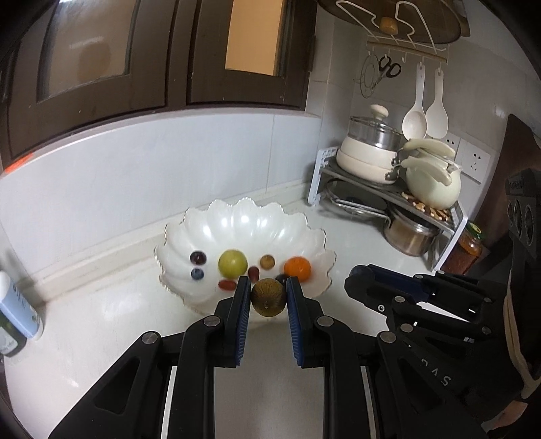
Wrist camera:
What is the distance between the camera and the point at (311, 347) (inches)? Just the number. 2.7
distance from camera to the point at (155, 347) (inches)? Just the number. 2.4
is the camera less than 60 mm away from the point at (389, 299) no
